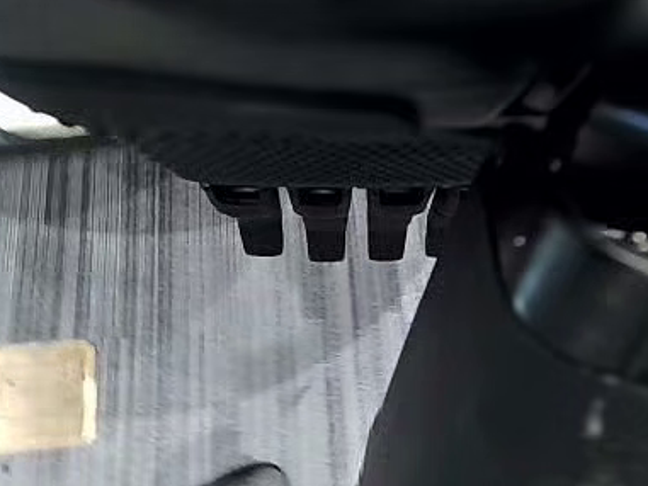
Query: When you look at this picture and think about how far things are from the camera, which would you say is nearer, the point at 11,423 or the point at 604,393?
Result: The point at 604,393
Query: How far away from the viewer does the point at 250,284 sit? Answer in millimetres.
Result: Roughly 668 millimeters
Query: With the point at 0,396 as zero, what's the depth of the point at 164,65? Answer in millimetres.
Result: Roughly -543 millimeters
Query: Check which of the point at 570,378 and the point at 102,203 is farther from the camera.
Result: The point at 102,203
